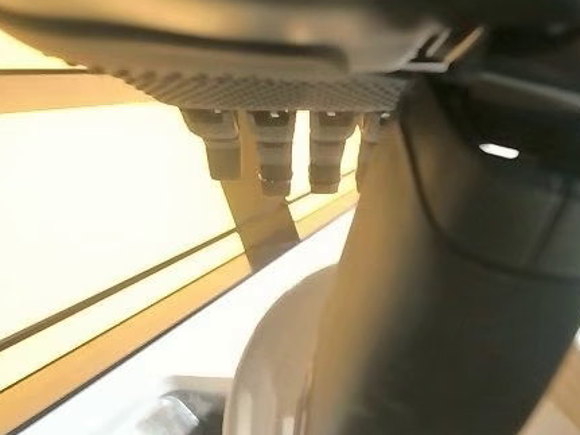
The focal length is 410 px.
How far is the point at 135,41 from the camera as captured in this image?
63mm

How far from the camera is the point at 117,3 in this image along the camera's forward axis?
2.21 inches

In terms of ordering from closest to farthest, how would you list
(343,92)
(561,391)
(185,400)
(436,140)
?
(436,140) → (343,92) → (561,391) → (185,400)

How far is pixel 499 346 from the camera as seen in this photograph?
6.7 centimetres

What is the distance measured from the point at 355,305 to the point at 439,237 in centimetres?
2.7

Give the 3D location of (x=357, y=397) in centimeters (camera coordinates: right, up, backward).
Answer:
(1.5, -4.0, -9.0)

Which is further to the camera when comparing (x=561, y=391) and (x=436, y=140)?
(x=561, y=391)

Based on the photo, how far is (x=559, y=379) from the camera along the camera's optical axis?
14.8 cm

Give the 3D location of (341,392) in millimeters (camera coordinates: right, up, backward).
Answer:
(12, -40, -93)

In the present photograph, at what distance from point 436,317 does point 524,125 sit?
0.109ft

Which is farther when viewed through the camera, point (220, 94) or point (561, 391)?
point (561, 391)

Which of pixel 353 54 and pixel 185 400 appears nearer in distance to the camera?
pixel 353 54

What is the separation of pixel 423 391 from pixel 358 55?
0.063 m

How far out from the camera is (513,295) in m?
0.060

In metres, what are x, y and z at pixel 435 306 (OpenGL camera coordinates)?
(0.024, -0.015, -0.067)

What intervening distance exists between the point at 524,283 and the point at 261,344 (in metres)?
0.189

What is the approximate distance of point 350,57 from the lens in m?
0.061

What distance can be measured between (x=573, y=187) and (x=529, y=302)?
0.020 m

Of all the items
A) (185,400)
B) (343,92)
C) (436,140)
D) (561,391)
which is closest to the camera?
(436,140)

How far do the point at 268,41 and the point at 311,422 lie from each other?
0.314ft

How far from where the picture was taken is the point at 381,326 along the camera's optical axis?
2.98 inches

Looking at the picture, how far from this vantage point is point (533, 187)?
0.051 metres

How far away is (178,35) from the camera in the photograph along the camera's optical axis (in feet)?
0.198
